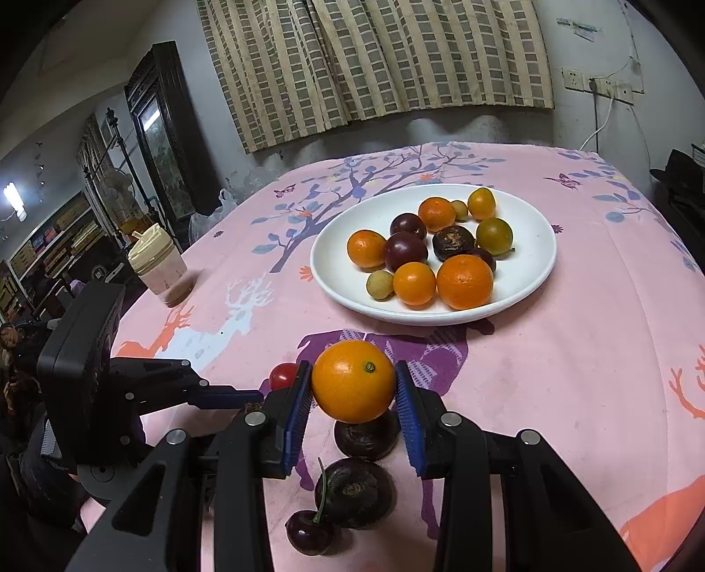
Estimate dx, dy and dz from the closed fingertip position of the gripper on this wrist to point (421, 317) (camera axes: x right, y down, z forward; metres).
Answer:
(0.043, -0.025, 0.047)

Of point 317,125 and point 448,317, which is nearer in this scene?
point 448,317

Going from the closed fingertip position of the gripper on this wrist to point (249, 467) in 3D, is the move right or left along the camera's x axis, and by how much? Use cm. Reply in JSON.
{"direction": "left", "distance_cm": 2.8}

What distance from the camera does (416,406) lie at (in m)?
0.086

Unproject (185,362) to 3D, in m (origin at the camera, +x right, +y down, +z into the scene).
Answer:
(-0.141, 0.052, 0.191)

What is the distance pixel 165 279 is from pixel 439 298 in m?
0.387

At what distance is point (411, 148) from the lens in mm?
600

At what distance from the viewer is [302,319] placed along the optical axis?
0.262m

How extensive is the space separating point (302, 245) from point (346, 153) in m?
0.953

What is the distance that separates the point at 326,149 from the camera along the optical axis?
1137 mm

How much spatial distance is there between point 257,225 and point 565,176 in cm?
60.3

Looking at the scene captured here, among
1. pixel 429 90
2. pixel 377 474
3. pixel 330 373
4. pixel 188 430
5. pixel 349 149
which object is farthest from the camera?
pixel 349 149

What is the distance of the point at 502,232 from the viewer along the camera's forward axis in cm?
22.3

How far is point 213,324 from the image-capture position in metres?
0.301

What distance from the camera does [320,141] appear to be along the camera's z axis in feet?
3.653

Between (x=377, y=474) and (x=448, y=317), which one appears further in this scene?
(x=448, y=317)

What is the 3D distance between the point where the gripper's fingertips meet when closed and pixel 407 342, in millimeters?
87

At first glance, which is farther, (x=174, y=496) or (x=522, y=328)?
(x=522, y=328)

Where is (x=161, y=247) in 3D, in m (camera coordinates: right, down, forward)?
(-0.294, -0.079, 0.333)

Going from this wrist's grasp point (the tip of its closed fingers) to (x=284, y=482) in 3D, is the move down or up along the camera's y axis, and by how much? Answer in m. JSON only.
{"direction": "down", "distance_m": 0.085}

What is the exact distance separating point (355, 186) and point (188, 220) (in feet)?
5.128

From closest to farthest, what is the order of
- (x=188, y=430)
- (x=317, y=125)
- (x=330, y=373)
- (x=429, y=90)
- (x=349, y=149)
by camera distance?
(x=330, y=373)
(x=188, y=430)
(x=429, y=90)
(x=317, y=125)
(x=349, y=149)

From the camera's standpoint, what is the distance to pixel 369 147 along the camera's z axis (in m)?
1.058

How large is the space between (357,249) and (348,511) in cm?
22.6

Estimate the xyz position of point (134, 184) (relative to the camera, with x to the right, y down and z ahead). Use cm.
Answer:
(-183.1, -96.3, 155.0)

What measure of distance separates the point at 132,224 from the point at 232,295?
277.6 cm

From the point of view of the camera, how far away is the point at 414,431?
0.077 m
